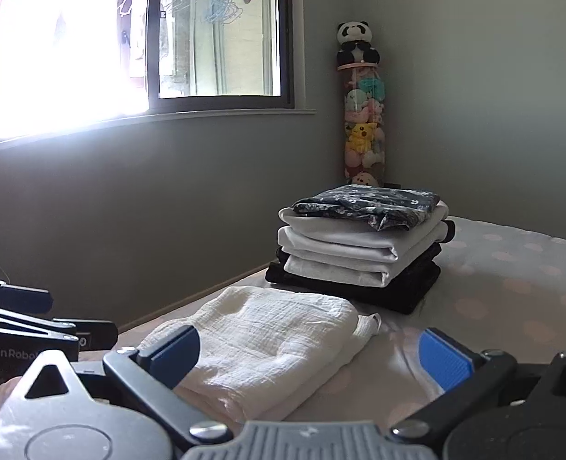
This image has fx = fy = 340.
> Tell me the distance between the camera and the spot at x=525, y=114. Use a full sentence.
The range from the camera to the spot at x=525, y=114 is 1.5 meters.
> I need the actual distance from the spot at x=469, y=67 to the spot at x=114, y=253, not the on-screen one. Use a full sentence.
The vector from the spot at x=469, y=67 to the spot at x=114, y=253 has a length of 2.1 meters.
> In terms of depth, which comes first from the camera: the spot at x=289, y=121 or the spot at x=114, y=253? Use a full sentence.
Of the spot at x=114, y=253 and the spot at x=289, y=121, the one nearer the lens is the spot at x=114, y=253.
